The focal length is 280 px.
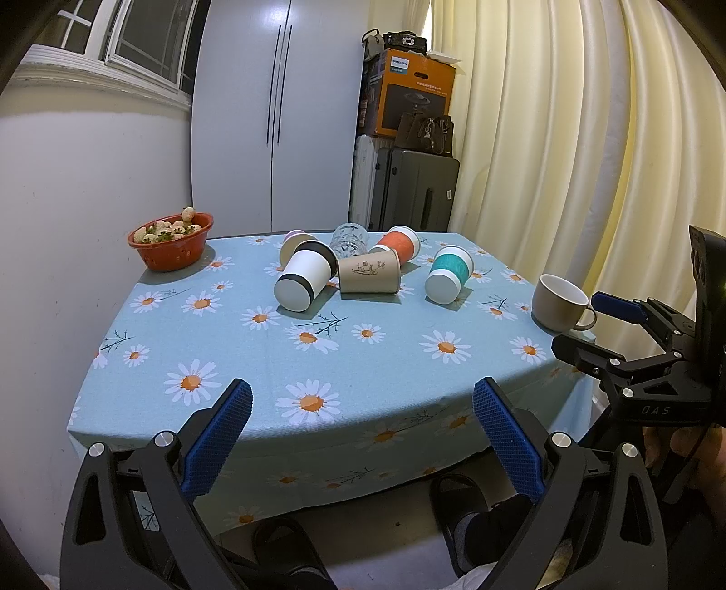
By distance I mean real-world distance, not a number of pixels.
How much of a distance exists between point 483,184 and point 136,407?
147.7 cm

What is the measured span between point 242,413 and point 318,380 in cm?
18.6

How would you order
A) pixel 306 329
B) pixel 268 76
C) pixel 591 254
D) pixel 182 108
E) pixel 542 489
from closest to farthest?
pixel 542 489 → pixel 306 329 → pixel 591 254 → pixel 182 108 → pixel 268 76

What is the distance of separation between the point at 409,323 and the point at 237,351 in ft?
0.751

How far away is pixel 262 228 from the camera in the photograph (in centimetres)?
166.0

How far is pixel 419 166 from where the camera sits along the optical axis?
1231 mm

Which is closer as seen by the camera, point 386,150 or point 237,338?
point 237,338

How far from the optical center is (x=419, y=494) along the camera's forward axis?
20.86 inches

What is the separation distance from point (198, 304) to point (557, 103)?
1.283 meters

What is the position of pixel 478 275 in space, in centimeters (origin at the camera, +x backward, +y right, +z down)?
(-54.9, 23.7, -6.0)

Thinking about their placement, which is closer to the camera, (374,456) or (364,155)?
(374,456)

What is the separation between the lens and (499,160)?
105.9 centimetres

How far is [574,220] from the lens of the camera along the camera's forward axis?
29.55 inches

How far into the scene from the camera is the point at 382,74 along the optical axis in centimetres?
111.0

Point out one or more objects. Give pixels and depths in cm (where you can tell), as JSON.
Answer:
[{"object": "brown paper cup", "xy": [369, 276], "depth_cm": 40.4}, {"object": "beige mug", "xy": [560, 303], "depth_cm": 36.1}, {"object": "pink-rimmed cup", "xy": [295, 244], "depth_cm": 43.4}, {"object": "orange-sleeved cup", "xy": [399, 245]}, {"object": "teal-sleeved cup", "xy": [448, 273], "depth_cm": 40.9}, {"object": "clear glass", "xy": [350, 239]}]

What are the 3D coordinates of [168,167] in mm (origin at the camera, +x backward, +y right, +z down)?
(-1008, -964, -672)

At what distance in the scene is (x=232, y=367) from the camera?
0.277 metres

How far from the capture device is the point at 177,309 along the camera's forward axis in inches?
13.70
